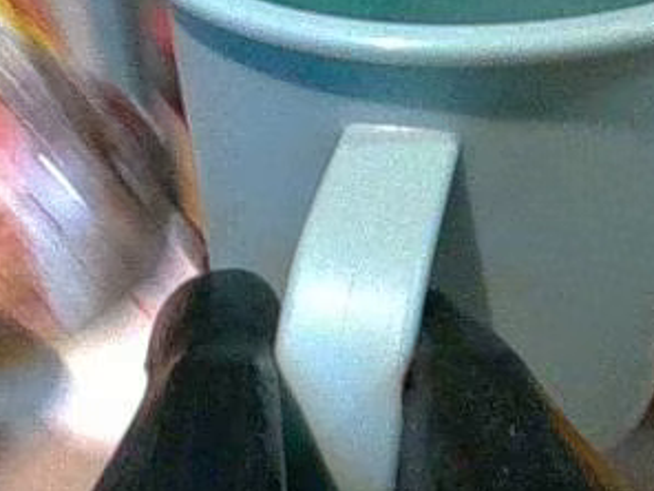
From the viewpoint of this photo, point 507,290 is 108mm away.
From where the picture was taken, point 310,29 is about 88mm away.
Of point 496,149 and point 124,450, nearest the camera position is point 124,450.
